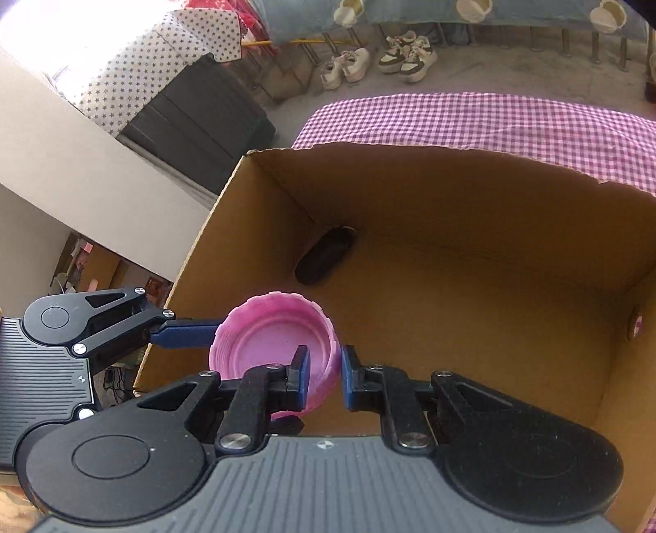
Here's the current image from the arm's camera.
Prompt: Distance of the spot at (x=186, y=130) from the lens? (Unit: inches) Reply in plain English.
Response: The spot at (x=186, y=130) appears at a camera distance of 34.4 in.

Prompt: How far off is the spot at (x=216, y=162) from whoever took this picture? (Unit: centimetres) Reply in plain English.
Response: From where the picture was taken, the spot at (x=216, y=162) is about 101.0 cm away.

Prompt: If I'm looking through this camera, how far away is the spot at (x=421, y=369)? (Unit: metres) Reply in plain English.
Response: In camera coordinates, the spot at (x=421, y=369) has a depth of 0.207 m.

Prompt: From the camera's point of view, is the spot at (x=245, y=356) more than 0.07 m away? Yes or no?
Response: yes

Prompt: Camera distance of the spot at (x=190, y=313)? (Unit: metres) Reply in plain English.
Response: Relative to the camera, the spot at (x=190, y=313) sits at a depth of 0.213 m.

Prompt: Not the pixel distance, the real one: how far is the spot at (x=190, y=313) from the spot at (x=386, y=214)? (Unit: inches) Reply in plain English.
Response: Straight-line distance, the spot at (x=190, y=313) to the spot at (x=386, y=214): 6.5 in.

